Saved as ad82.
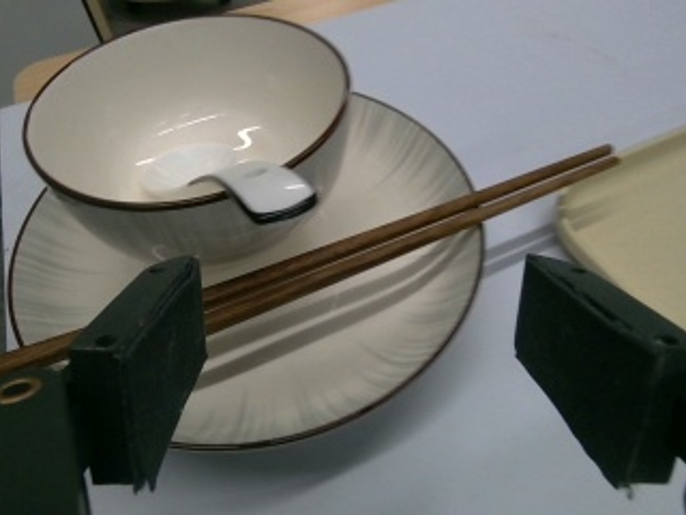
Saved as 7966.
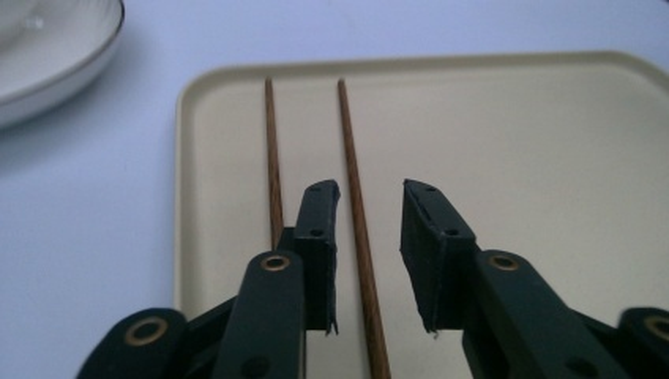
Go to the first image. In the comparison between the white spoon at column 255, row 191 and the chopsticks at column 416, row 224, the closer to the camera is the white spoon.
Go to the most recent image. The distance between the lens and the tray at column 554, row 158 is 8.5 inches.
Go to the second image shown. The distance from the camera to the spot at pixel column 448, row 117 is 8.9 inches.
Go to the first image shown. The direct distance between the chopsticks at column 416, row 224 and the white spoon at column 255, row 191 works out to 3.0 inches.
